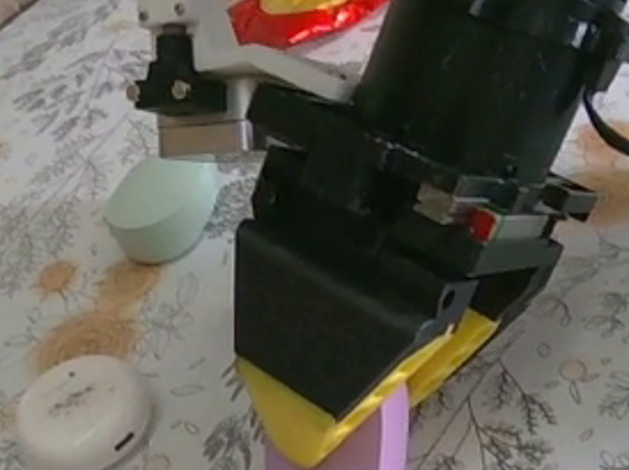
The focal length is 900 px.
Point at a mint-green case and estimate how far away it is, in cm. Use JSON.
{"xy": [164, 207], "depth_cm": 38.6}
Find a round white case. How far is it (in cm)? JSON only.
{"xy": [83, 416], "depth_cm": 31.2}
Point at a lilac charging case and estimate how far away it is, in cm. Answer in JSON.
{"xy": [343, 455], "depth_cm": 25.9}
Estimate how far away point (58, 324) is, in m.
0.385
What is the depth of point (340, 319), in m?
0.223
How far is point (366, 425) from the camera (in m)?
0.253
